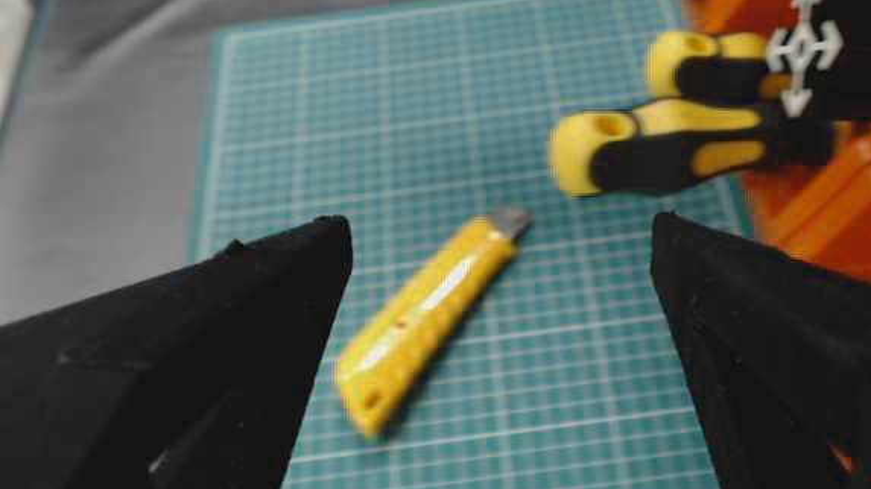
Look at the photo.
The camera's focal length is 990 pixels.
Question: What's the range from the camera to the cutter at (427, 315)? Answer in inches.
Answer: ~18 in.

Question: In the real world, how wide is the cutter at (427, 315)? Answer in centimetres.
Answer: ~3 cm.

